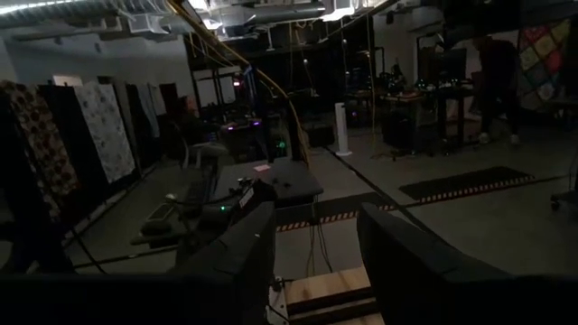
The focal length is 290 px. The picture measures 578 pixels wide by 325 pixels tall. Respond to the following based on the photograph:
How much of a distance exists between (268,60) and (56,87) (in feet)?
11.160

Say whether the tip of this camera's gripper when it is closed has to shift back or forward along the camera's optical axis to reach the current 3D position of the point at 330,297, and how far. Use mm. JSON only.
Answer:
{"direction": "forward", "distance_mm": 668}

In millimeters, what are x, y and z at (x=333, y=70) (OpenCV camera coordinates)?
(823, -1790, 5591)

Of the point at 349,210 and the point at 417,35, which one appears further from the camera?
the point at 417,35

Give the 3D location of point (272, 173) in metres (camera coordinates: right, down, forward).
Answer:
(-0.090, 0.046, 1.437)

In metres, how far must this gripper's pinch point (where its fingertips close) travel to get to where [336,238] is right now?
2.681

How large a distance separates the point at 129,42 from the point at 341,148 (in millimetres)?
4258

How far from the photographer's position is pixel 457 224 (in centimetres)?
262.2

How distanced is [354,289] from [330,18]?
218.41 inches

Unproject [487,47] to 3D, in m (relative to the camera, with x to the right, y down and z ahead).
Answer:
(3.365, -2.004, 4.948)

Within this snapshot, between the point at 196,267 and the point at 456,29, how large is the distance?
21.529 feet

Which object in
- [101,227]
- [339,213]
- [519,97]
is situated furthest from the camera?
[519,97]

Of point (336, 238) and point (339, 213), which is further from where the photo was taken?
point (339, 213)

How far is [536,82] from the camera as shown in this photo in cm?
508.0

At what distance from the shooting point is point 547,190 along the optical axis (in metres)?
2.982

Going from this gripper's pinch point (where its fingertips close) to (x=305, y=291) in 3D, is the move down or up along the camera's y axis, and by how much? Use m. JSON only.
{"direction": "down", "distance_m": 0.339}

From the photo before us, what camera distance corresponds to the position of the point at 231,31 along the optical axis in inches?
219.77

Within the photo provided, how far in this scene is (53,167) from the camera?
124.24 inches

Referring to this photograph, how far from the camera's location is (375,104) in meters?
5.616

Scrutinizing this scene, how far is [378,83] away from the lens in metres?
5.555

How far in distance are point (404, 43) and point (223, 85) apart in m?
3.467

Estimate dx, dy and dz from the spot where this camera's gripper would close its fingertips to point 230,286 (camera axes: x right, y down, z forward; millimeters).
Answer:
(-23, 6, -51)

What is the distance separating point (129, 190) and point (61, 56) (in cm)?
243.1

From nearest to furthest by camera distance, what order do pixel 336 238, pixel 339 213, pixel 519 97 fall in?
pixel 336 238 → pixel 339 213 → pixel 519 97

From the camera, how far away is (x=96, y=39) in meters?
5.026

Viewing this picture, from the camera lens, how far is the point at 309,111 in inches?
227.82
